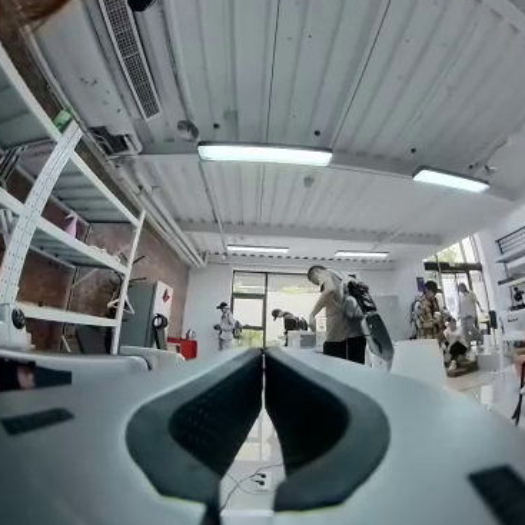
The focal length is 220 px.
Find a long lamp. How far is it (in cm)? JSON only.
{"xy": [276, 153], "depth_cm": 186.9}
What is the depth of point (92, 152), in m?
1.855
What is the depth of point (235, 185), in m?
2.974
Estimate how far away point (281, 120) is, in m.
1.960
